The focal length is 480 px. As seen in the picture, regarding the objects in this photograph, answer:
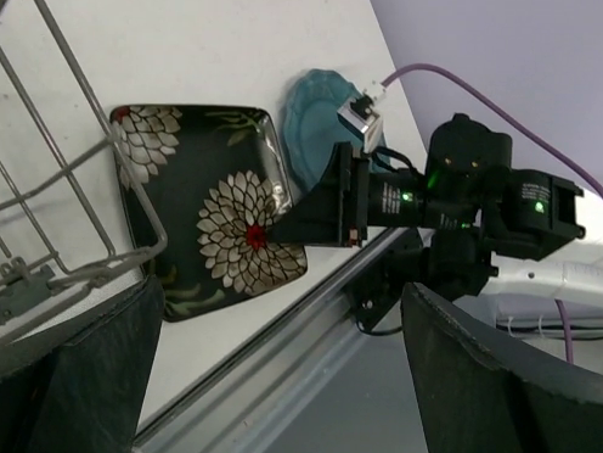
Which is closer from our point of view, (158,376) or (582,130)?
(158,376)

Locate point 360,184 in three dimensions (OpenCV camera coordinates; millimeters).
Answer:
(56, -40, 455)

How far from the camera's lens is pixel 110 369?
109 mm

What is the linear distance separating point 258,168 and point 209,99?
8.9 centimetres

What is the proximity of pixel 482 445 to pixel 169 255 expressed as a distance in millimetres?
372

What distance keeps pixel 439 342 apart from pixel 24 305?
0.257m

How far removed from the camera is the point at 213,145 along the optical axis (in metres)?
0.484

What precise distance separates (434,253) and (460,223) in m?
0.119

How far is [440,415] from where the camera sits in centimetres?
10.7

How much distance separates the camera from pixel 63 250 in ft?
1.223

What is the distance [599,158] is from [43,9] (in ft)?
2.471

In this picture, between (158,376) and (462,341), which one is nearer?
(462,341)

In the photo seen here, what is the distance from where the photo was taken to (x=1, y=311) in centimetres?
26.5

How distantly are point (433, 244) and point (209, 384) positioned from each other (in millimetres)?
310

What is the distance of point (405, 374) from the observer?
662mm

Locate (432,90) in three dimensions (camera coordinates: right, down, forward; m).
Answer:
(0.225, -0.234, 0.823)

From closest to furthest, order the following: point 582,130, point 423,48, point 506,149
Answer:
point 506,149
point 582,130
point 423,48

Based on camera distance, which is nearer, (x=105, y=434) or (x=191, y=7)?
(x=105, y=434)

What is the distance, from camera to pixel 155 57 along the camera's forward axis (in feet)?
1.526

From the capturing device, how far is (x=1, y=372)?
77 millimetres

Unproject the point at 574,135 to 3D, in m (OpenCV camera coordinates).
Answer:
(0.417, -0.138, 0.724)

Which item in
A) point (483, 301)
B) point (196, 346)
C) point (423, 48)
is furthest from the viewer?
point (483, 301)

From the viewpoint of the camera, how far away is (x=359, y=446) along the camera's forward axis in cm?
56.9
